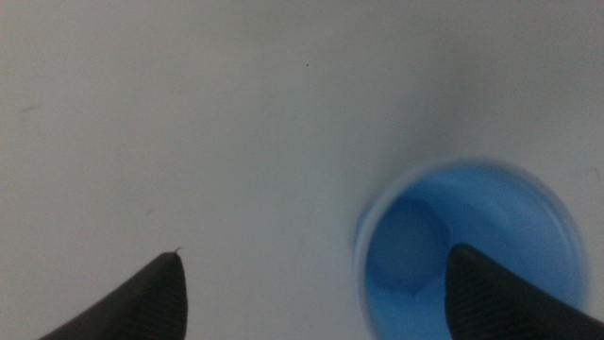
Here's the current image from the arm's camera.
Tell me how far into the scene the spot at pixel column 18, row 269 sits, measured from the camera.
0.193 m
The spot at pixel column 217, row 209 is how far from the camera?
0.199 m
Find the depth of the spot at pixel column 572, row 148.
0.210 m
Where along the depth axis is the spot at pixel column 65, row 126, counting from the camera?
0.197 m
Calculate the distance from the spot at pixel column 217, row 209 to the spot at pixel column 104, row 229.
0.052 m
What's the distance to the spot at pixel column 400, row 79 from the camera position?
0.207 m
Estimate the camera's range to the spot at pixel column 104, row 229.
0.196 m
